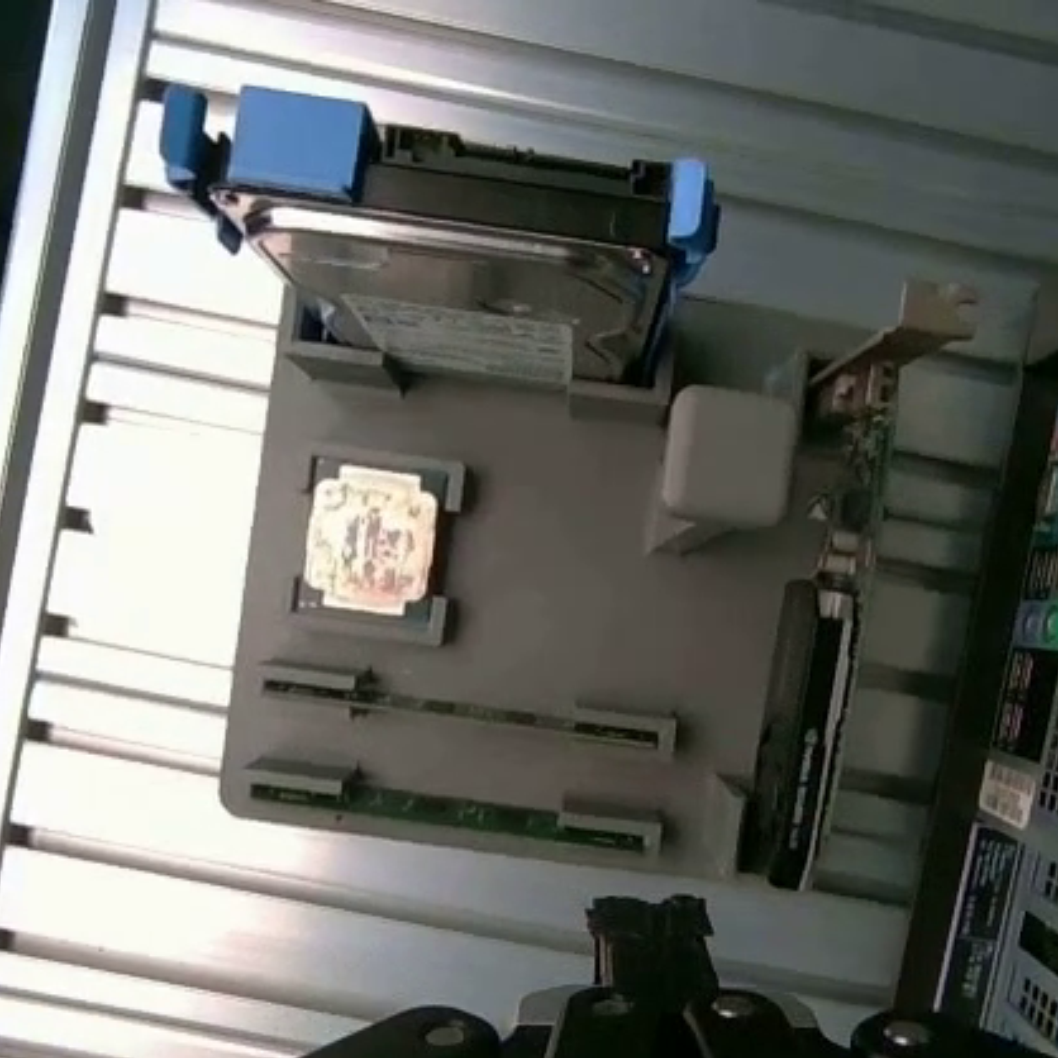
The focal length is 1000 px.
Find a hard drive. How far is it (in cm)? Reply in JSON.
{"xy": [446, 254], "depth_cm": 21.8}
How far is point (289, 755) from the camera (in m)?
0.36
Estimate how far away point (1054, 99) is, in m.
0.36
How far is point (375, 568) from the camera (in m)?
0.34
